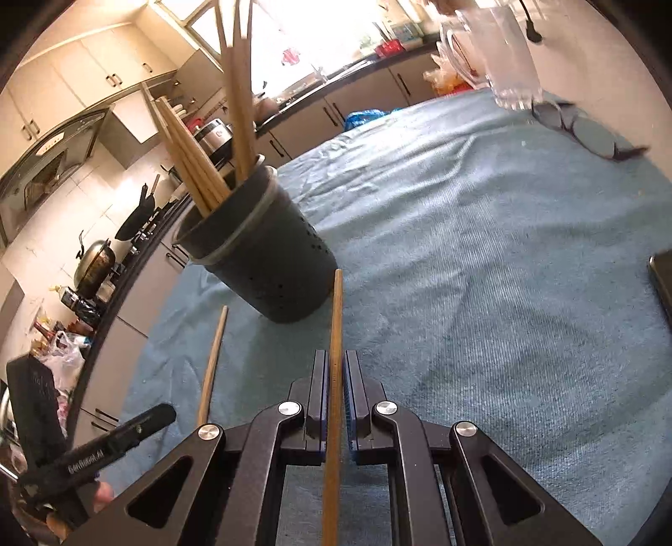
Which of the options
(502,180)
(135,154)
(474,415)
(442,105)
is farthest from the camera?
(135,154)

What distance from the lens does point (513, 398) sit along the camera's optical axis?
0.084m

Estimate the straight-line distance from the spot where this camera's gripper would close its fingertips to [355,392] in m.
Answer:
0.041

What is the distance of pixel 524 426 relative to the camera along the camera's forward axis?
0.074 m

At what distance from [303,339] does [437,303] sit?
92mm

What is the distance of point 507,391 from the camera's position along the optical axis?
0.088m

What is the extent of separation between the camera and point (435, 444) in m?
0.063

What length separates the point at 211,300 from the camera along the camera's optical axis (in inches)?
11.48

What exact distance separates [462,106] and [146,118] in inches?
72.08

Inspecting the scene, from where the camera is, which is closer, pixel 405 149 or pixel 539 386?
pixel 539 386

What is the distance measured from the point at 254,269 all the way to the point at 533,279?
16.0 centimetres

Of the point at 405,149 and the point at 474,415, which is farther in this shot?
the point at 405,149

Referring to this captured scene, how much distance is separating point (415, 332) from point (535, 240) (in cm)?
9.5

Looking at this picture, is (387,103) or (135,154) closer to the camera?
(387,103)

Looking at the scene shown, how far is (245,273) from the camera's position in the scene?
0.151m

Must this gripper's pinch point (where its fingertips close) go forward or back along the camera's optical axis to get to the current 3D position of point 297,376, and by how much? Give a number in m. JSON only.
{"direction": "forward", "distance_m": 0.028}

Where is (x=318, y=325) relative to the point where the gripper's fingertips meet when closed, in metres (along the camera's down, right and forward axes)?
(-0.013, -0.009, 0.046)

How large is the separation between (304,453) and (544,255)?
152 millimetres

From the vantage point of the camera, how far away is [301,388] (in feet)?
0.304

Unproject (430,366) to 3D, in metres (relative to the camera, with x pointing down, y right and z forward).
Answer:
(0.037, 0.049, 0.116)

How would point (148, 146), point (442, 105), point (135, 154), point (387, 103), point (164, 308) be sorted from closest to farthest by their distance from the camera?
point (442, 105) < point (164, 308) < point (387, 103) < point (135, 154) < point (148, 146)

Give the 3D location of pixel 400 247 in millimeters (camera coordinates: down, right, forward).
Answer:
(-31, 49, 176)

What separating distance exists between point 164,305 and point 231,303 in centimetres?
24.0

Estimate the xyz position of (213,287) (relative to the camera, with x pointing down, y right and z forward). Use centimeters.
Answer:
(-0.4, -15.0, 30.7)

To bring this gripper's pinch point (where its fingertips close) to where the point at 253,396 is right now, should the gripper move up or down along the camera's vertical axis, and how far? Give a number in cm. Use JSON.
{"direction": "down", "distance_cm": 3.9}

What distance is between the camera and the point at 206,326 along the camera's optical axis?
0.858 feet

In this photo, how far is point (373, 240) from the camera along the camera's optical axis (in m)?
0.197
